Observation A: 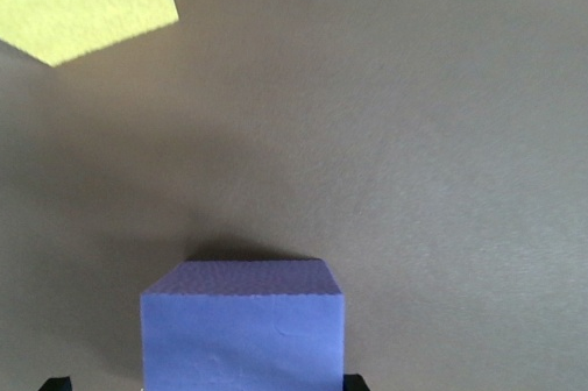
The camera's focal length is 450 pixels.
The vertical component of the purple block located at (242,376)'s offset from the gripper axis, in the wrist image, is 1.7 cm up.
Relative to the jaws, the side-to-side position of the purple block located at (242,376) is 1.3 cm right.
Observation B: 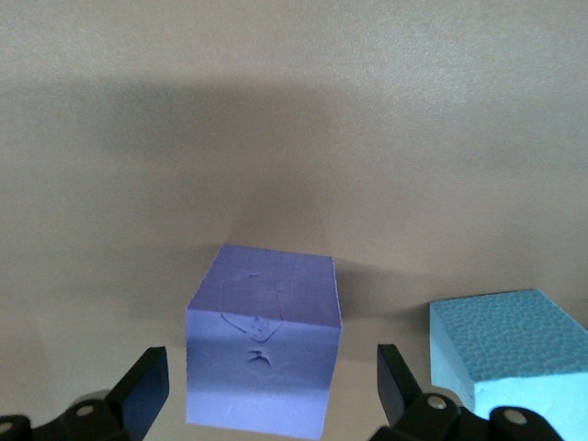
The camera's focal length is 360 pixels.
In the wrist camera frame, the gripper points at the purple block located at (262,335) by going up.
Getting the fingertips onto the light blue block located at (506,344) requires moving 10.6 cm right, 0.5 cm up and 0.5 cm back.
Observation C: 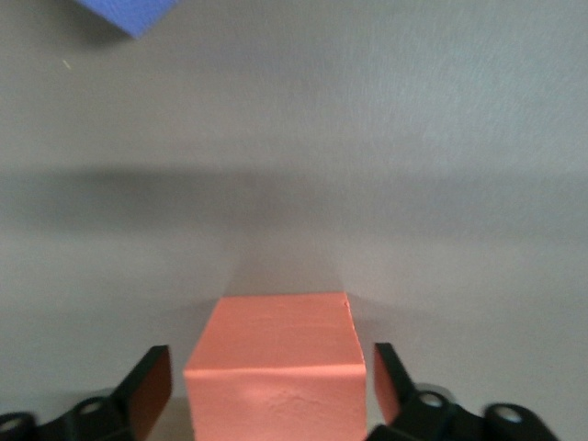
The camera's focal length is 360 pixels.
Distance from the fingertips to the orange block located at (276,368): 4.8 cm.
